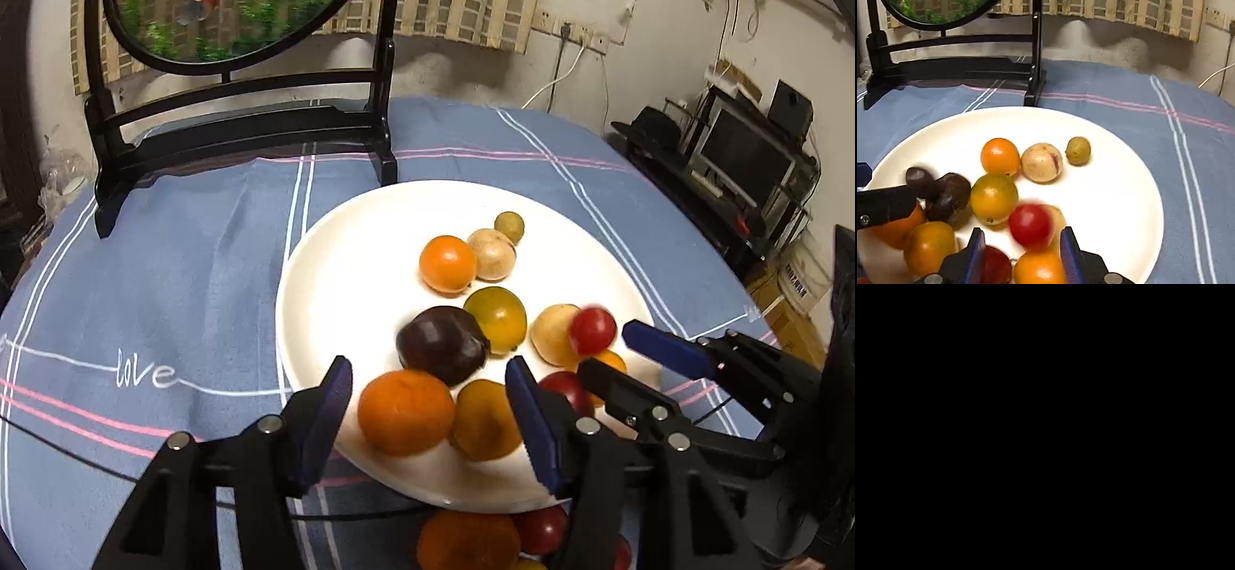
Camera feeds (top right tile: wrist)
the blurred red tomato near column 1031, row 225 physical width:
0.027 m
